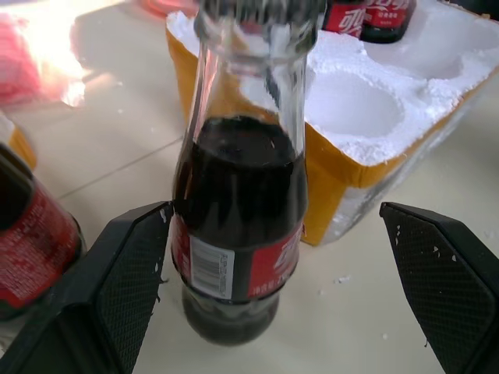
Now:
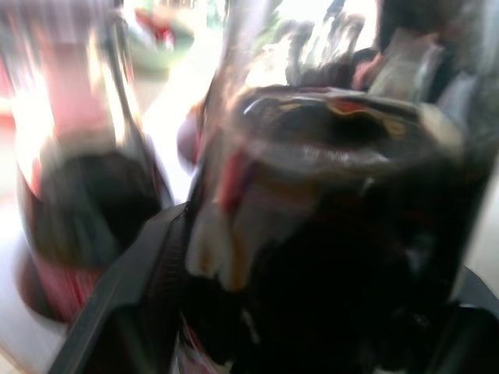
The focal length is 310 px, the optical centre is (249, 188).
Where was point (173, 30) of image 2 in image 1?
out of view
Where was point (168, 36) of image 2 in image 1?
out of view
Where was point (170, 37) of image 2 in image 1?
out of view
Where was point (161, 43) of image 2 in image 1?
out of view
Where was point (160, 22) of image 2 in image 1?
out of view
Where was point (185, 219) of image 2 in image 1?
on the gripper
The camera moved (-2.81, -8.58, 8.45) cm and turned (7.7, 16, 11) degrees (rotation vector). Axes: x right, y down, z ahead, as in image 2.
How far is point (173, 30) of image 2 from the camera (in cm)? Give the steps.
Same point in image 1: out of view, so can't triangulate
Depth by eye ≈ 47.8 cm
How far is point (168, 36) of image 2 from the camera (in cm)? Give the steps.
Same point in image 1: out of view, so can't triangulate
Depth by eye ≈ 47.1 cm
